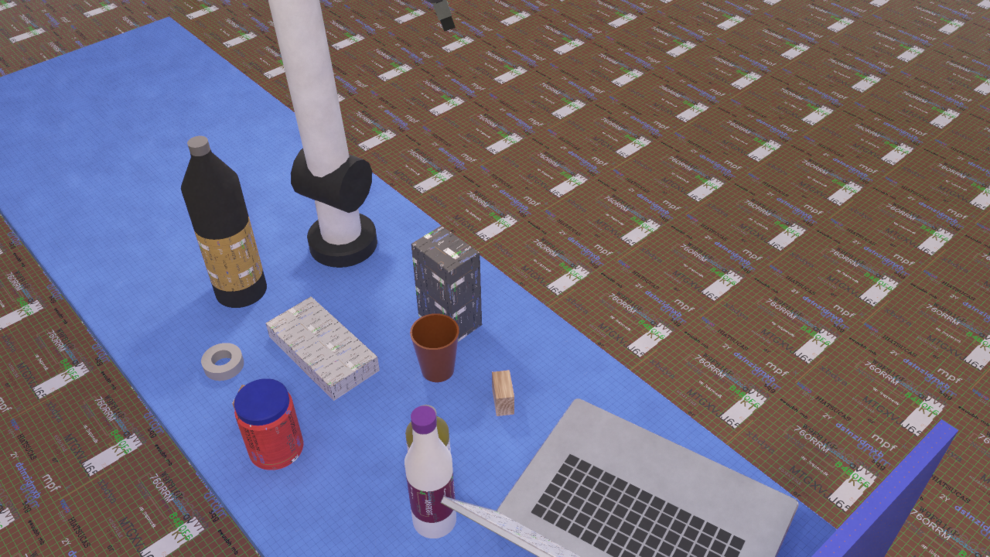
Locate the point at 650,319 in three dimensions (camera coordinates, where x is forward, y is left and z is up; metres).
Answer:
(2.511, -0.436, -0.116)

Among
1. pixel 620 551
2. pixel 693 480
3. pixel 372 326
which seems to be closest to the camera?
pixel 620 551

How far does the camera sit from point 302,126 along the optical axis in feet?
4.606

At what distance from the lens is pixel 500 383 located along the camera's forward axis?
1.336 m

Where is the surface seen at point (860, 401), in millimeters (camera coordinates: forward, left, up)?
(2298, -941, -316)

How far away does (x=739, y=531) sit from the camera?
118.9 centimetres

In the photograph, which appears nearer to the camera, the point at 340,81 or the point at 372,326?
the point at 372,326

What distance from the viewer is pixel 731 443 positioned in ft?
7.245

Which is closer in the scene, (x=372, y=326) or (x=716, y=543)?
(x=716, y=543)

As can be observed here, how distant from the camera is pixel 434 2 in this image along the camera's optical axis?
61.41 inches

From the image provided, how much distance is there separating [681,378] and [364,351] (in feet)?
3.928

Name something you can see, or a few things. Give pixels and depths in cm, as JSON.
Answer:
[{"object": "laptop", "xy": [632, 497], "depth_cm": 122.8}, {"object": "bottle", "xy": [429, 476], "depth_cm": 110.2}]

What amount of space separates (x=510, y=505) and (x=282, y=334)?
46.8cm

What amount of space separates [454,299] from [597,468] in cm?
33.6

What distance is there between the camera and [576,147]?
3103 millimetres

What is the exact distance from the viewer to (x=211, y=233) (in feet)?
4.583

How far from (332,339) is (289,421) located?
0.208 meters

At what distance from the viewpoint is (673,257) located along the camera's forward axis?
2693 mm
